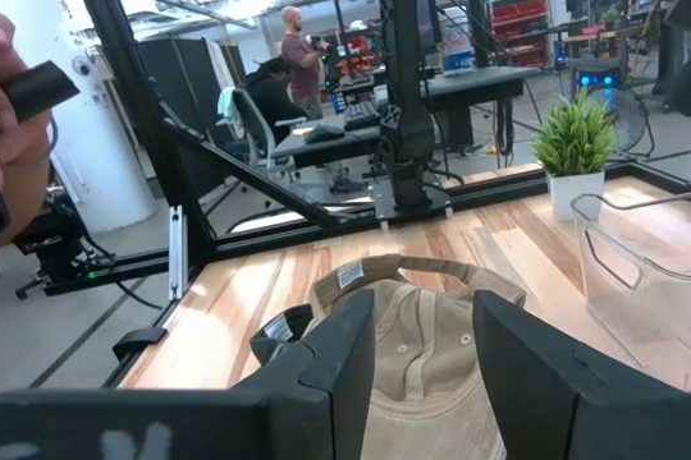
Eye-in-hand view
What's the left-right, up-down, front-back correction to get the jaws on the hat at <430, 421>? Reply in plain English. To land the fingertips on the hat at <430, 421>, translate the gripper 1.9 centimetres to the right, 15.4 centimetres down and 11.2 centimetres forward.
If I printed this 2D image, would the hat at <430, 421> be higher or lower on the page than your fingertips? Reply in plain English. The hat at <430, 421> is lower in the 2D image.
